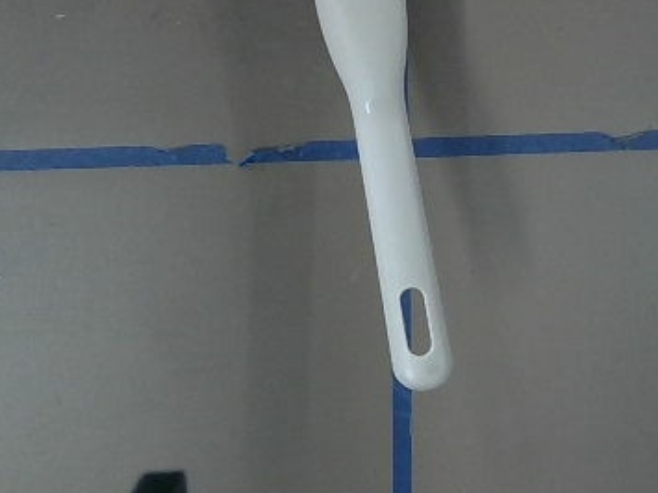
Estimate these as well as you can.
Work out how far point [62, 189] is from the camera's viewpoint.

I'd say 41.7 cm.

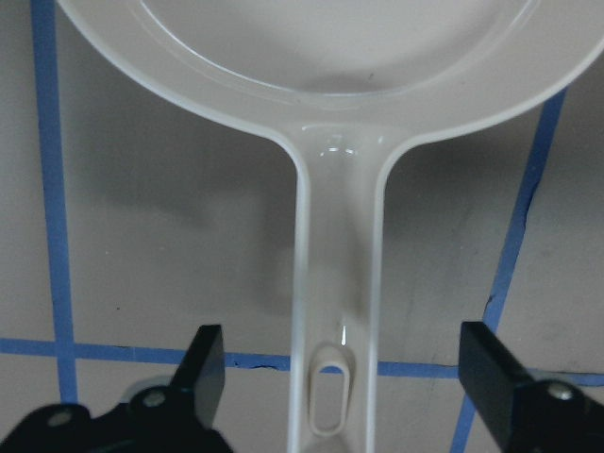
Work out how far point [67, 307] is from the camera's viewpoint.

I'd say 23.3 cm.

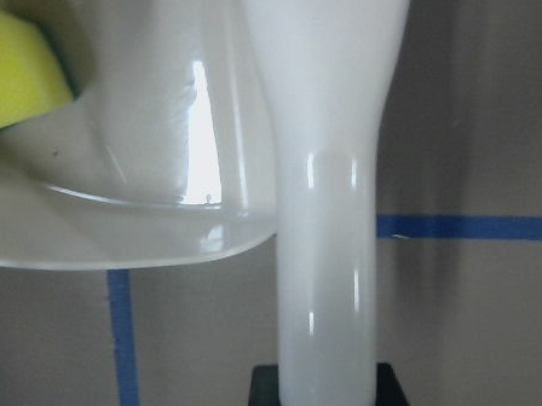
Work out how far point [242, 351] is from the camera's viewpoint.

I'd say 25.4 cm.

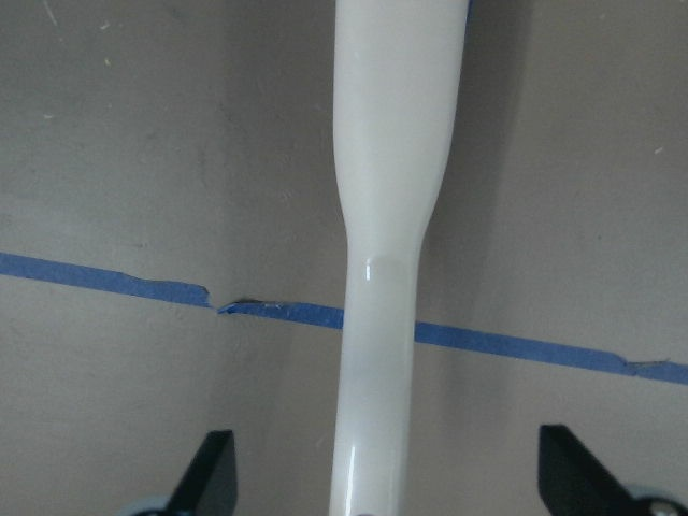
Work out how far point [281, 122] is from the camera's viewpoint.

I'd say 20.1 cm.

